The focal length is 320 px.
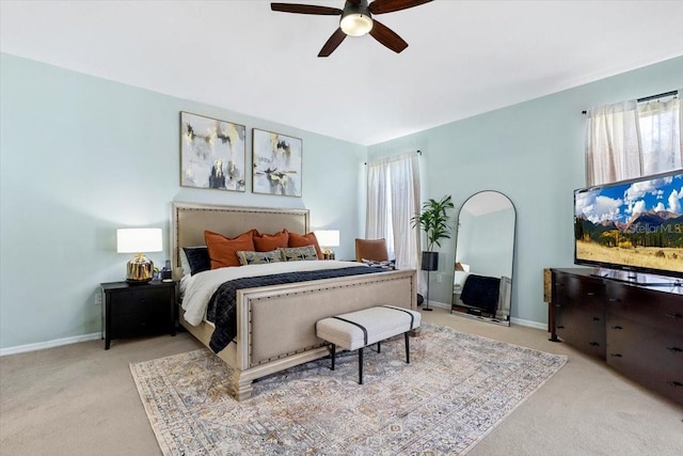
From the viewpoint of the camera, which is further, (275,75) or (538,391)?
(275,75)

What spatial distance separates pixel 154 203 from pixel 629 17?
4.78 meters

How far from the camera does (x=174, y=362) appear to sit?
8.90 feet

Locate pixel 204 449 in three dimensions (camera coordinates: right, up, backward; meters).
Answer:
(-0.71, -1.14, -1.63)

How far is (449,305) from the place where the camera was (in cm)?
466

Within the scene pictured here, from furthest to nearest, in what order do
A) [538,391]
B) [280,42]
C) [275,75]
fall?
[275,75] → [280,42] → [538,391]

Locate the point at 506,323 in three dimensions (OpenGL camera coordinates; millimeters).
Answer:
(2036, -1173, -3900)

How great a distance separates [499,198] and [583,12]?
7.17 ft

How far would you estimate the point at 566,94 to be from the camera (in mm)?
3598

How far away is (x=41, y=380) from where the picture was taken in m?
2.40

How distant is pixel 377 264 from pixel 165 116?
3312 mm

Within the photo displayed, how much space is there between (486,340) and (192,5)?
394 centimetres

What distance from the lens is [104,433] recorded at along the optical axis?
177 centimetres

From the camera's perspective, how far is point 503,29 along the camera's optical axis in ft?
8.39

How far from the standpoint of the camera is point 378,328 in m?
2.43

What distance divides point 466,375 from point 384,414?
0.91 meters

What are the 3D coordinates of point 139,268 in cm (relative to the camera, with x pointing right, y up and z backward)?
(-212, -43, -331)

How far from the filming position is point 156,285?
3291 millimetres

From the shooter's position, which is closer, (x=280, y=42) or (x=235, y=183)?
(x=280, y=42)

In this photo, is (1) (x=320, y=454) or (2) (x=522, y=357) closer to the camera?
(1) (x=320, y=454)

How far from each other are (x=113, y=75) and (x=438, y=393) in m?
4.29

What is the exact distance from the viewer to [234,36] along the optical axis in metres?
2.65

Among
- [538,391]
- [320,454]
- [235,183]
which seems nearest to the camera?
[320,454]
